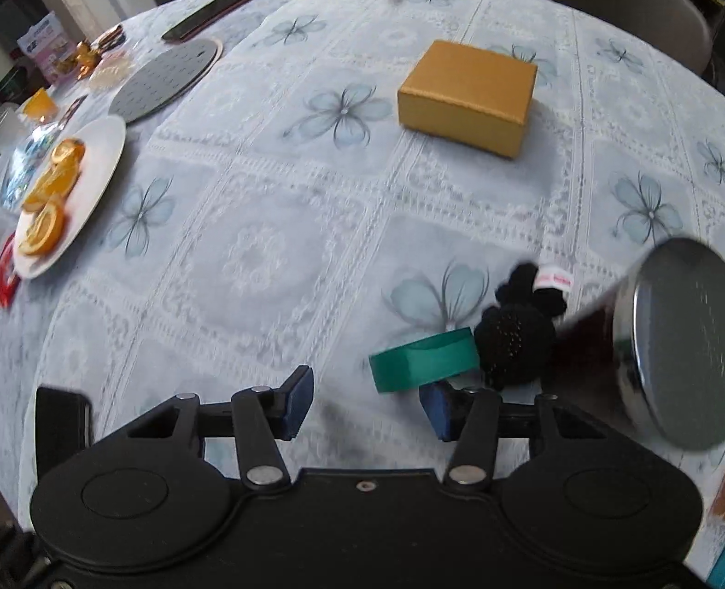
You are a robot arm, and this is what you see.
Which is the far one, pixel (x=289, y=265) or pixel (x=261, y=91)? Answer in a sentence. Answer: Pixel (x=261, y=91) is farther.
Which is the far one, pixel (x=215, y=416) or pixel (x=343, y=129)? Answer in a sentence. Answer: Pixel (x=343, y=129) is farther.
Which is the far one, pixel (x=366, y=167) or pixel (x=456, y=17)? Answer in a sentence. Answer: Pixel (x=456, y=17) is farther.
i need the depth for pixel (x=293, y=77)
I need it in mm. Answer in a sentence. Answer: It's about 269 mm away.
